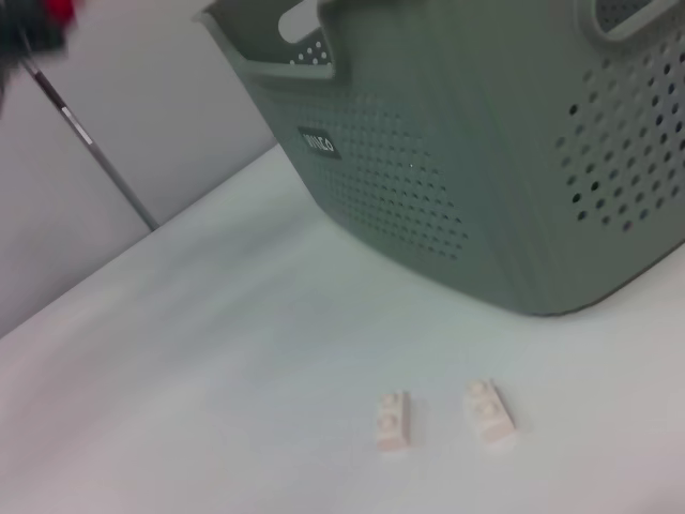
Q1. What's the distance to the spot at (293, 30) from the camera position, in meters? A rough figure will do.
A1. Maybe 0.80 m.

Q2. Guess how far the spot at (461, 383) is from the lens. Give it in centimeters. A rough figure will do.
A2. Roughly 34 cm.

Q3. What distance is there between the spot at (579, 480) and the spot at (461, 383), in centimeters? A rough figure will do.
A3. The distance is about 9 cm.

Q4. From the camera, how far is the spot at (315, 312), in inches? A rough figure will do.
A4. Estimated at 18 in.

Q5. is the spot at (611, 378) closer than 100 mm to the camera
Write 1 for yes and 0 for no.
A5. 0

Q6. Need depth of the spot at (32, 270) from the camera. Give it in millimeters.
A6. Looks like 764 mm.

